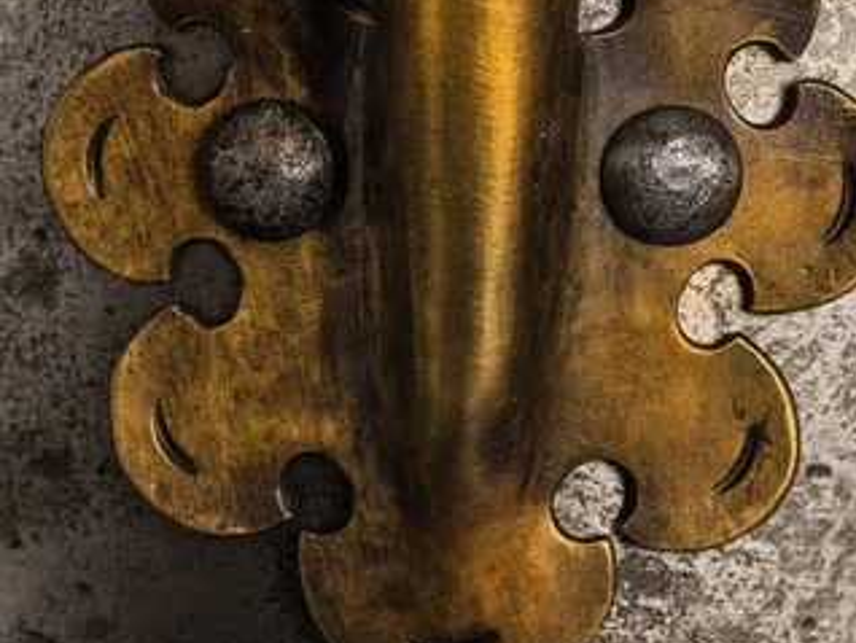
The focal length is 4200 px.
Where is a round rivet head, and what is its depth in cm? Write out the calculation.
Pixel: (671, 176)
Edges: (617, 221), (728, 130)
Size in pixels = sqrt((728 - 617)^2 + (221 - 130)^2) = 144 px
Physical size: about 1.0 cm
Distance = focal length * physical size / size in pixels = 4200 * 1.0 / 144 = 29.2 cm
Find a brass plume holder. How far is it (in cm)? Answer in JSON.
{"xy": [464, 243], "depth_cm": 28.4}
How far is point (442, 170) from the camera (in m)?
0.283
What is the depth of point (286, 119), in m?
0.294
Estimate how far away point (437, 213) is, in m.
0.284
